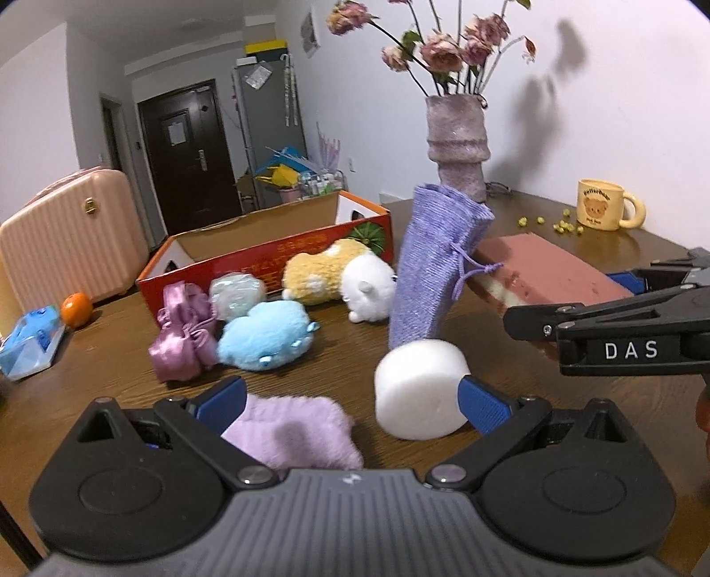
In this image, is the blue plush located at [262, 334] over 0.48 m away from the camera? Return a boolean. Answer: false
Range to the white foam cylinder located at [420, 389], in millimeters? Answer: 169 mm
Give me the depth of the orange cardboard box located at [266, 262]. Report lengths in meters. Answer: 0.379 m
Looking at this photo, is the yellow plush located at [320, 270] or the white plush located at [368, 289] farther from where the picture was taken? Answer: the yellow plush
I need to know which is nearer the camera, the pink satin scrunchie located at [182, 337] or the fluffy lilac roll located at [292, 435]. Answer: the fluffy lilac roll
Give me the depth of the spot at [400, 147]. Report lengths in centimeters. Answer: 131.0 cm
